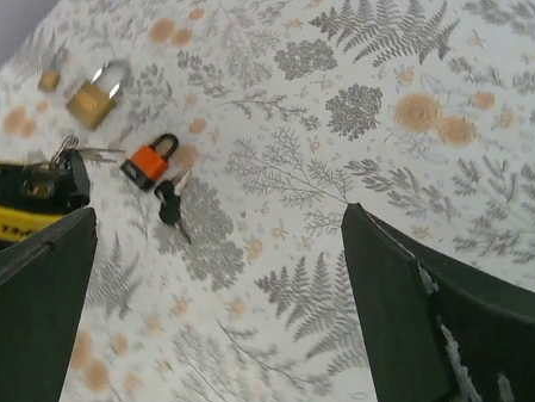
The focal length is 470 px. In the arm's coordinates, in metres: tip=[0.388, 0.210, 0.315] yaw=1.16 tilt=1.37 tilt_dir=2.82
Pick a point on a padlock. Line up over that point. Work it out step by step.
Padlock: pixel (145, 166)
Where the gripper would land: (364, 329)
Gap right in the picture: about -0.216 m
Gap up in the picture: about 0.182 m
Picture right, in the arm's axes = (cos(yaw), sin(yaw)) = (cos(1.16), sin(1.16)) = (0.399, 0.917)
Picture up, in the arm's axes = (-sin(yaw), cos(yaw)) = (-0.917, 0.399)
Move = gap right * picture right + gap up * picture up = -0.216 * (0.399, 0.917) + 0.182 * (-0.917, 0.399) = (-0.253, -0.125) m
Target = tip + move = (0.388, 0.210) + (-0.253, -0.125) = (0.135, 0.085) m
Distance to move = sqrt((-0.253)^2 + (-0.125)^2) = 0.282 m
Already lined up (within 0.02 m)? 0.282 >= 0.02, so no
